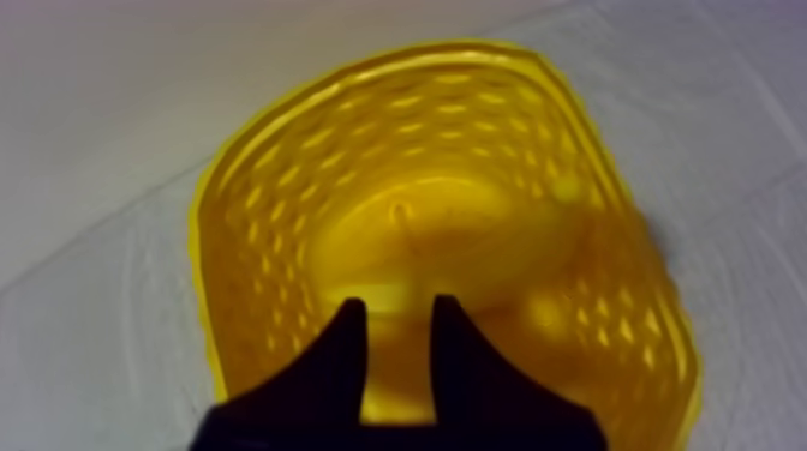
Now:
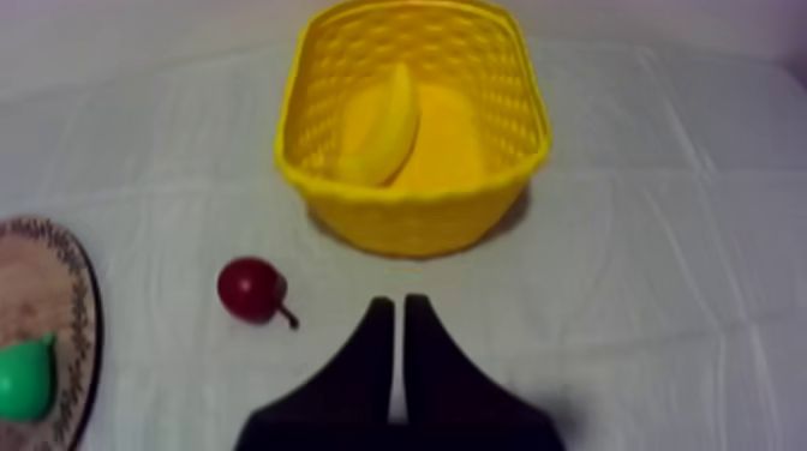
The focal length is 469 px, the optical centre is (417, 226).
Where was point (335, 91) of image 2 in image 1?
[290, 255]
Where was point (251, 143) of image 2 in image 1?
hidden
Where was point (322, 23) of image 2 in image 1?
[220, 182]
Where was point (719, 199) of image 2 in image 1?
out of view
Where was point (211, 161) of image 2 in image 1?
[177, 389]
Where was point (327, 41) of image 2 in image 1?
[240, 201]
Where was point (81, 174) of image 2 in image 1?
[48, 425]
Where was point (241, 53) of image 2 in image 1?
[145, 192]
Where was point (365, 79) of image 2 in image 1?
[325, 206]
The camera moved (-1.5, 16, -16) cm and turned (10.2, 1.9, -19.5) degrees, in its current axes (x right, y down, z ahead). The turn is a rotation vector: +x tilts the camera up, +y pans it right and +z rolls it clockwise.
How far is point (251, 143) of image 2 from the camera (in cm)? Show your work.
Same point in image 1: hidden, so can't triangulate
Depth ≈ 42.7 cm
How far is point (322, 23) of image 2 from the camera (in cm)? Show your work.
Same point in image 1: (220, 182)
Lens distortion: too large to triangulate
Depth ≈ 37.0 cm
